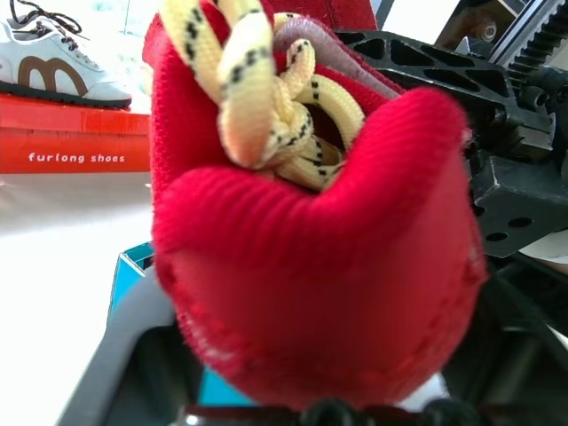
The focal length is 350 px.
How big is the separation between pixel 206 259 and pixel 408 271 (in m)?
0.031

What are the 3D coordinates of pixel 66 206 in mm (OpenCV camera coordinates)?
(-182, -7, 291)

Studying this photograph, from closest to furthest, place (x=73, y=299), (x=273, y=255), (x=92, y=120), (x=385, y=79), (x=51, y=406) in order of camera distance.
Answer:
1. (x=273, y=255)
2. (x=385, y=79)
3. (x=51, y=406)
4. (x=73, y=299)
5. (x=92, y=120)

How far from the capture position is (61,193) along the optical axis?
0.984 ft

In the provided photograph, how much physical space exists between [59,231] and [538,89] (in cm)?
30.2

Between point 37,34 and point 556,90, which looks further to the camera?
point 37,34

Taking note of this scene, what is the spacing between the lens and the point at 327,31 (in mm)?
72

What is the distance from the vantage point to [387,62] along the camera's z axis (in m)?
0.085

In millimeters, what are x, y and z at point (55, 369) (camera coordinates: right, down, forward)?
(-121, 83, 184)

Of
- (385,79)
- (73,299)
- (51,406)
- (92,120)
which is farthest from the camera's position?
(92,120)

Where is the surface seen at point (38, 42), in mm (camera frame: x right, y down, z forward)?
(-187, -132, 264)

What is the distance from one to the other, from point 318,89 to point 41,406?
0.653ft

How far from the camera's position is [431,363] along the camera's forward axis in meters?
0.064

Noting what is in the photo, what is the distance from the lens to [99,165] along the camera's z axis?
12.57 inches

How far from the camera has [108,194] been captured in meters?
0.320

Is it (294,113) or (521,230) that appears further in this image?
(521,230)

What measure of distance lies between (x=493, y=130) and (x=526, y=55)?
0.029m

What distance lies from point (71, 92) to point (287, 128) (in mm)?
289

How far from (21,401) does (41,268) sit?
9.5 cm

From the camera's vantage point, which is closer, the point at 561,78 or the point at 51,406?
the point at 561,78

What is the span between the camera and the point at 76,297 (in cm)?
22.5

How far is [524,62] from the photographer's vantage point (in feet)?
0.314

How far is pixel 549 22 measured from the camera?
0.090m
